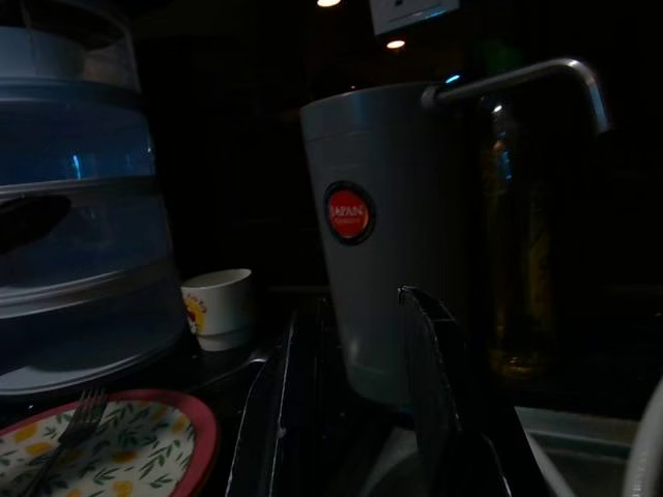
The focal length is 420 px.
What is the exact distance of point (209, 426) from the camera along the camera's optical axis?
11.67 inches

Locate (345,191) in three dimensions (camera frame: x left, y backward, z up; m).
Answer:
(-0.013, -0.302, 0.033)

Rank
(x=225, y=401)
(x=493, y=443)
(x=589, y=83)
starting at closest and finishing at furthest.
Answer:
1. (x=493, y=443)
2. (x=589, y=83)
3. (x=225, y=401)

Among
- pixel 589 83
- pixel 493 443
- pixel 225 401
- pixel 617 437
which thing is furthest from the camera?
pixel 225 401

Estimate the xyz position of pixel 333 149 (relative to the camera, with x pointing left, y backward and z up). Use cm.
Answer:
(-0.4, -30.3, 6.4)

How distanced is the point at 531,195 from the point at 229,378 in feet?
1.05

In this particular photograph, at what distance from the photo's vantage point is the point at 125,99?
1.578 feet

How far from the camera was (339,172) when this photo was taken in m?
0.30

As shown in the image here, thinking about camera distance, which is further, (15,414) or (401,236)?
(15,414)

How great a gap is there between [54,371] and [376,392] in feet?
1.12

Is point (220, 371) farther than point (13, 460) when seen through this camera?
Yes

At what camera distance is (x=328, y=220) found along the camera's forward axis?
0.32m

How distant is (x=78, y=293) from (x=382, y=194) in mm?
335

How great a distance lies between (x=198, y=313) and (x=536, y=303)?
0.35 metres

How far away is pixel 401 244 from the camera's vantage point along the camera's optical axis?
0.30 m

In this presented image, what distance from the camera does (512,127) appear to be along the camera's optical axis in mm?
316

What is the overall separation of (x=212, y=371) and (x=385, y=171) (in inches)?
11.16

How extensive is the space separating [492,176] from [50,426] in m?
0.42

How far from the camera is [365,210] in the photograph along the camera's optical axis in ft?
0.97

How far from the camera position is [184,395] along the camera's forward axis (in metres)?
0.35

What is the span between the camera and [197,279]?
517 mm

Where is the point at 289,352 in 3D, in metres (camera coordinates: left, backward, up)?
(0.008, -0.081, -0.023)

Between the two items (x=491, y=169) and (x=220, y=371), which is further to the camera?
(x=220, y=371)
